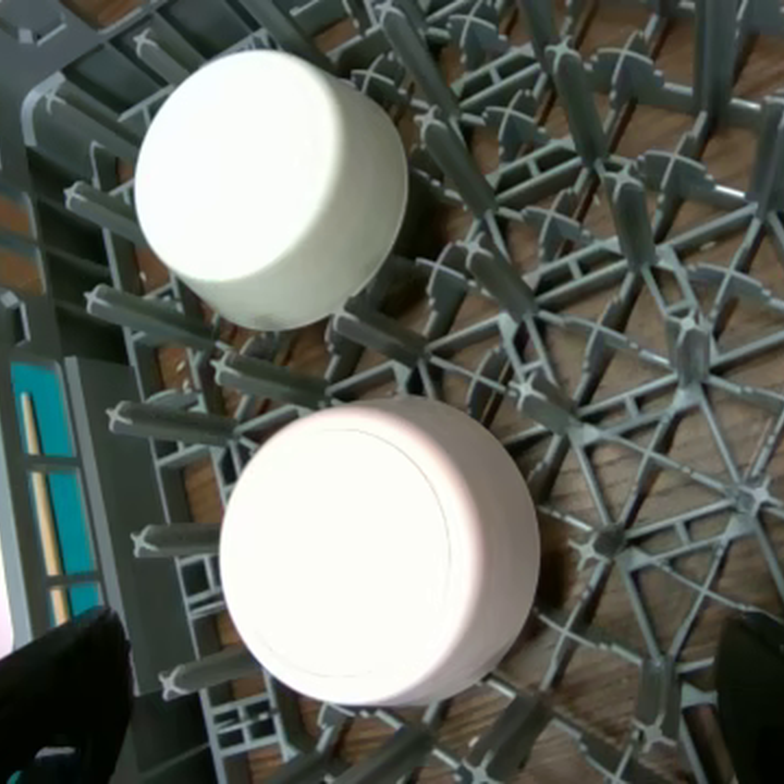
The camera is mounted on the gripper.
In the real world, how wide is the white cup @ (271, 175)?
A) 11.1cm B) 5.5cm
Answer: A
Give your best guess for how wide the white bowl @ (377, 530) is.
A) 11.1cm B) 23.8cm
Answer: A
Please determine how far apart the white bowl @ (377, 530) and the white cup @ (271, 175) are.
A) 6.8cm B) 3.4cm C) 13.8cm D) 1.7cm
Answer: C
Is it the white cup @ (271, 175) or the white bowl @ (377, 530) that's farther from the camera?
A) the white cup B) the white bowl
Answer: A
